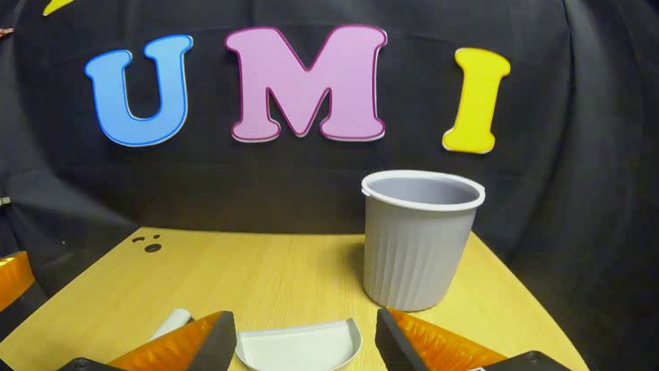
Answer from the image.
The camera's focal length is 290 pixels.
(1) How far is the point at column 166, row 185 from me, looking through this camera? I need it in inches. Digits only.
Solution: 24.2
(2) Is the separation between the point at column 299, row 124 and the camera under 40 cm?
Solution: nope
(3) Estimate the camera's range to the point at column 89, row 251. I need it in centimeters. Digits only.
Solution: 65.9
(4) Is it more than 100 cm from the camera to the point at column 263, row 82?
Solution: nope
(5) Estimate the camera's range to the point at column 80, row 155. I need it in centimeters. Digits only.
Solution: 54.9
